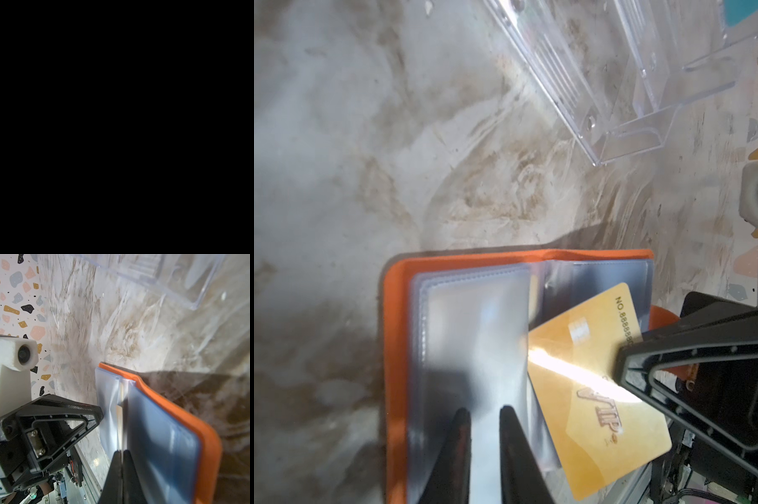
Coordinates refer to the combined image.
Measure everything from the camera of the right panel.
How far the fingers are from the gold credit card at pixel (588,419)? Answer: Roughly 60 millimeters
